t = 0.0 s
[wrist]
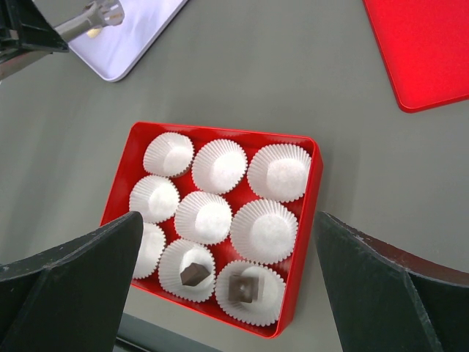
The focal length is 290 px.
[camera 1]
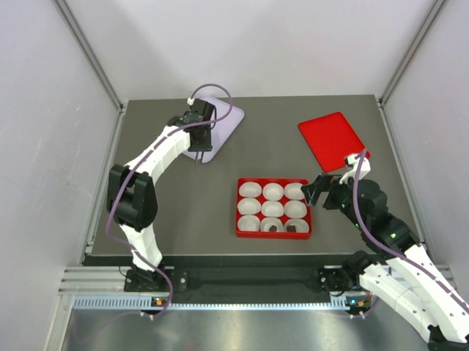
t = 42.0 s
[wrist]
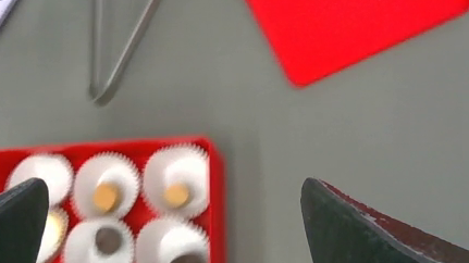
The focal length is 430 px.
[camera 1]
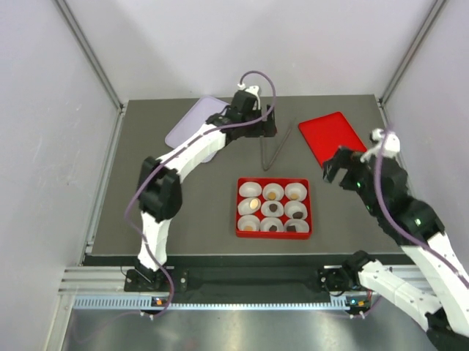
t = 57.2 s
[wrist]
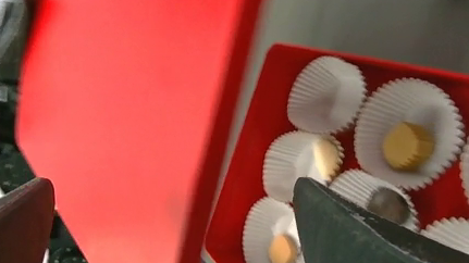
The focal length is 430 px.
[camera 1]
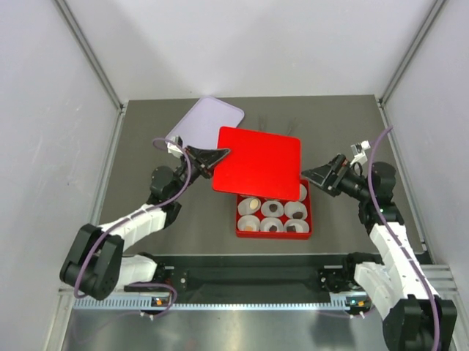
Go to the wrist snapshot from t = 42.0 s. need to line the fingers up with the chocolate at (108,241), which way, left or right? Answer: left
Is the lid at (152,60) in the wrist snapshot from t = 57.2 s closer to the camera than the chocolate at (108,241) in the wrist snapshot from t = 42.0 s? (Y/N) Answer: Y
